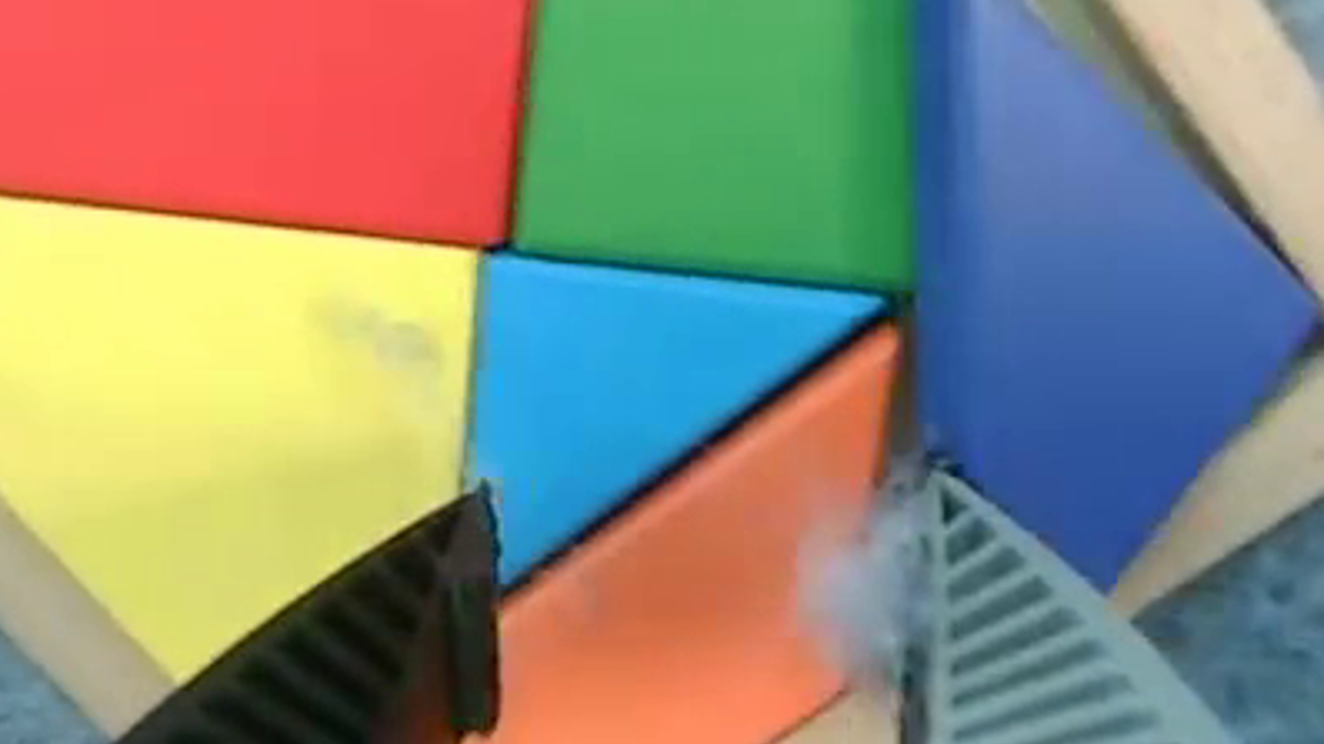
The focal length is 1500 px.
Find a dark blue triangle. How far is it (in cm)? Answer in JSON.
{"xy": [1088, 321], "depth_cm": 12.7}
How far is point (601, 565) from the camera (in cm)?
13.5
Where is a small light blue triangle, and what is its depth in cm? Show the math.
Location: (631, 382)
Opposite edges: (563, 265), (697, 448)
Span in pixels = sqrt((697 - 563)^2 + (448 - 265)^2) = 227 px
Actual span ≈ 2.0 cm
Depth = focal length * actual span / span in pixels = 1500 * 2.0 / 227 = 13.2 cm
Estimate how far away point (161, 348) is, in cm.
13.3
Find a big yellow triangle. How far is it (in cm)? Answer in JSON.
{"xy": [121, 382], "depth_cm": 13.4}
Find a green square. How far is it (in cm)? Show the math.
Location: (735, 51)
Opposite edges: (534, 32), (906, 73)
Span in pixels = sqrt((906 - 534)^2 + (73 - 32)^2) = 374 px
Actual span ≈ 3.0 cm
Depth = focal length * actual span / span in pixels = 1500 * 3.0 / 374 = 12.0 cm
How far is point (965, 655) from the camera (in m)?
0.103
